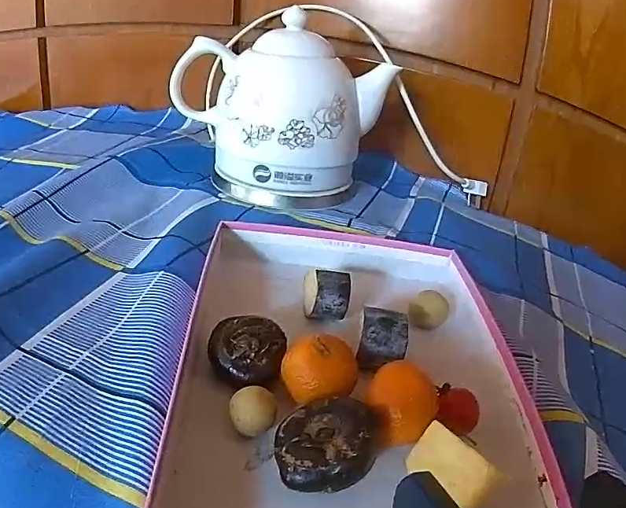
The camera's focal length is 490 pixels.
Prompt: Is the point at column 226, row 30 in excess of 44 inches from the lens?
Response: nope

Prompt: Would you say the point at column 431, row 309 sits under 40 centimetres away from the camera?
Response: yep

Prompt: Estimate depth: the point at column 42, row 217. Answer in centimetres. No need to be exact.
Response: roughly 38 centimetres

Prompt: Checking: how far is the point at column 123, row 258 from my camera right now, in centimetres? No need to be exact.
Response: roughly 36 centimetres

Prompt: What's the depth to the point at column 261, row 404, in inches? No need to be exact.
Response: roughly 9 inches

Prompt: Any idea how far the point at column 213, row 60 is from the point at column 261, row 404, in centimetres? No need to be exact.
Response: roughly 59 centimetres

